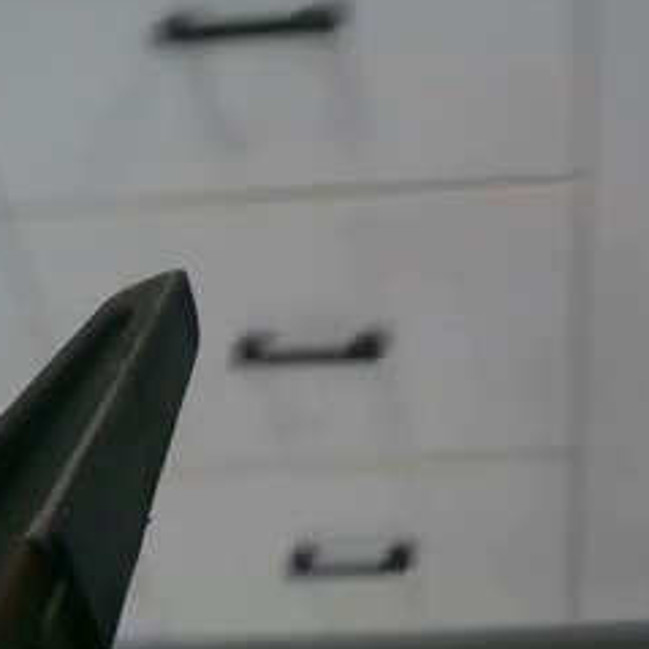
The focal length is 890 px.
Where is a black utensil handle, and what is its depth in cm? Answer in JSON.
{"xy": [340, 560], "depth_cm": 75.6}
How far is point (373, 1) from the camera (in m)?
0.492
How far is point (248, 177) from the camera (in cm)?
55.3
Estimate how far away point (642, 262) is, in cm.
59.4
